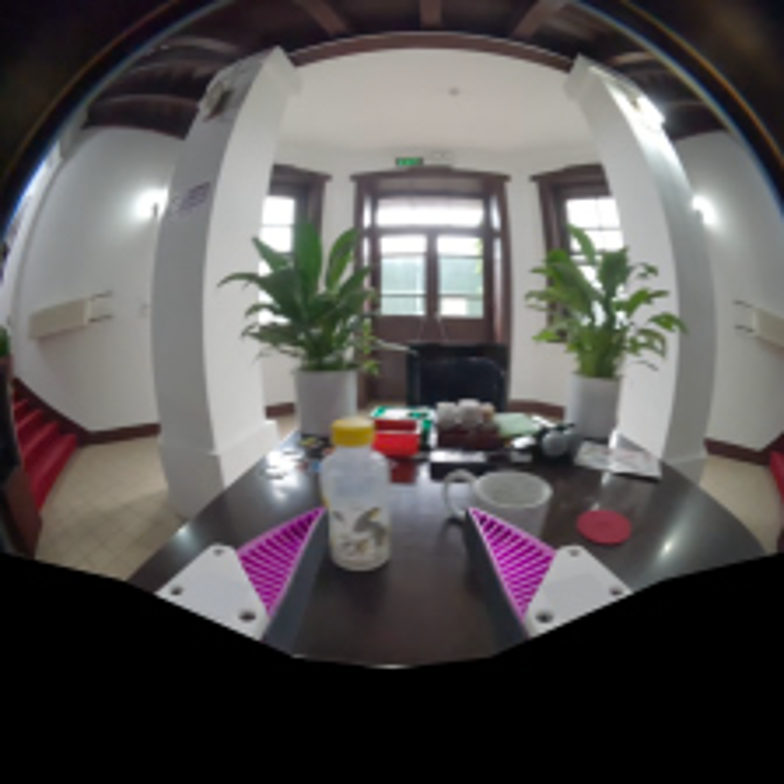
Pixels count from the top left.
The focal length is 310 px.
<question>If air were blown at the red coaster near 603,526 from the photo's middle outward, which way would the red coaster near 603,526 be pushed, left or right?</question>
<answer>right</answer>
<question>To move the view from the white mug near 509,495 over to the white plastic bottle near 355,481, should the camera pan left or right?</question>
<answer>left</answer>
